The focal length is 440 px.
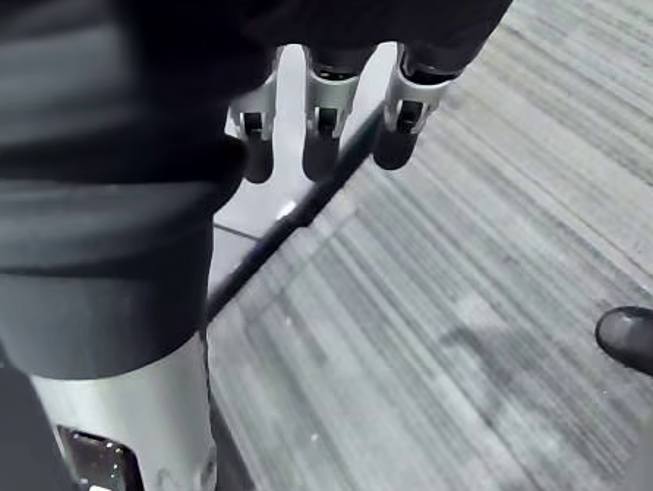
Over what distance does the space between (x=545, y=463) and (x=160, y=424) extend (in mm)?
617

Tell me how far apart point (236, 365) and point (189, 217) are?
2.712 ft

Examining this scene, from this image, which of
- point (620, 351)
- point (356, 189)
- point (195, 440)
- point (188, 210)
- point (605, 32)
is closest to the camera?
point (188, 210)

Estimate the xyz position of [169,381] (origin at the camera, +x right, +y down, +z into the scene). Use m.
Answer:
(-0.025, 0.022, 0.067)

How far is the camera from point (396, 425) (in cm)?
65.7

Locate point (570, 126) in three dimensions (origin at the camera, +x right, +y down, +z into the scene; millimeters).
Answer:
(315, -154, 629)

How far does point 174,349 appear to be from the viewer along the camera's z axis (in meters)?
0.066

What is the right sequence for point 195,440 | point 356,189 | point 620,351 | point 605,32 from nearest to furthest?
1. point 195,440
2. point 620,351
3. point 605,32
4. point 356,189

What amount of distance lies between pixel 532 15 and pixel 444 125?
0.596 feet

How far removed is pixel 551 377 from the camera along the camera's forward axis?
578 mm

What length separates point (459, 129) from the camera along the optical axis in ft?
2.294

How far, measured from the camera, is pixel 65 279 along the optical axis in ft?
0.173

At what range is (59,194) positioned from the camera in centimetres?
4.9

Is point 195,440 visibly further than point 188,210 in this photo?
Yes

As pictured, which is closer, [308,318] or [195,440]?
[195,440]

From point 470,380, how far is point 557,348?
4.42 inches

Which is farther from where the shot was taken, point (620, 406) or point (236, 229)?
point (236, 229)

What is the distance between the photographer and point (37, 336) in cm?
5.6

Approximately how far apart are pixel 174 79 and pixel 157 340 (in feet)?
0.121

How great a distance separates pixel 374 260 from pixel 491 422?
281 millimetres

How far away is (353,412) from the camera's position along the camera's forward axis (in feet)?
2.273

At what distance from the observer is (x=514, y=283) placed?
62.1 cm

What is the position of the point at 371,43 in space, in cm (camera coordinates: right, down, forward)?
(0.7, -3.3, 7.5)
